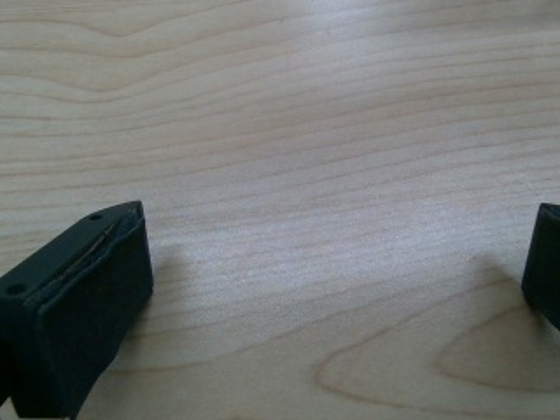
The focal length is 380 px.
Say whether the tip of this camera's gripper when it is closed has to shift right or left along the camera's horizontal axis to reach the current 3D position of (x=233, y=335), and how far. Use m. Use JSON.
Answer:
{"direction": "left", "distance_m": 0.027}

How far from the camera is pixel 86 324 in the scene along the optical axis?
6.7 cm

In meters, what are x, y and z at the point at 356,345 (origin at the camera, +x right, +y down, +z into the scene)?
(0.019, 0.034, 0.094)

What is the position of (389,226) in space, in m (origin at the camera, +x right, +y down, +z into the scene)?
(0.031, 0.005, 0.105)

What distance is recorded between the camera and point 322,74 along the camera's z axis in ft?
0.416

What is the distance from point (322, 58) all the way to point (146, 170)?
69 millimetres

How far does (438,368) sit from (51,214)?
0.371 ft

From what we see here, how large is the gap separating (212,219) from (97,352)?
1.86 inches

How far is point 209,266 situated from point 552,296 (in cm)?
8.1

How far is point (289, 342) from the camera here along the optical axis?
9.5cm

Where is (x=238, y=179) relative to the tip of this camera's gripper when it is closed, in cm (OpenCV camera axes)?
(-2.7, -1.1, 0.2)

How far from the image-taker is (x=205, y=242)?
0.106 meters

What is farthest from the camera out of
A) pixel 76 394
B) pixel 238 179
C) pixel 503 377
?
pixel 238 179

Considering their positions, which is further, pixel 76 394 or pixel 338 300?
pixel 338 300

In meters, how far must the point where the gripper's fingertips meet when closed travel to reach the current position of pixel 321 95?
0.041

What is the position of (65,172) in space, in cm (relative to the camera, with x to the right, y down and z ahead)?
(-6.5, -1.1, 11.7)

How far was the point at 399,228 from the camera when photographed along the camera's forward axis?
105mm

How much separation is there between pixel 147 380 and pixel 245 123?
0.253ft

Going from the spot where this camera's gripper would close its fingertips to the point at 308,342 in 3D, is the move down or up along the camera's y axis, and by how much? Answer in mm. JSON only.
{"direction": "down", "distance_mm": 31}

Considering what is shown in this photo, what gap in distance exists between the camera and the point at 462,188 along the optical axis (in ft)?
0.355

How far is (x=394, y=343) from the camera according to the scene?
0.093 m

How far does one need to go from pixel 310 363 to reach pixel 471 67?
108 millimetres

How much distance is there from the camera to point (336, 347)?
9.4 cm

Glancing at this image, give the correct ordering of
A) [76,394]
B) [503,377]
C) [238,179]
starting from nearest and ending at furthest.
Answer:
[76,394] < [503,377] < [238,179]

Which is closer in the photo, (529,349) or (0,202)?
(529,349)

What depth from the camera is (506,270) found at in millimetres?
98

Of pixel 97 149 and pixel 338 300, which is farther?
pixel 97 149
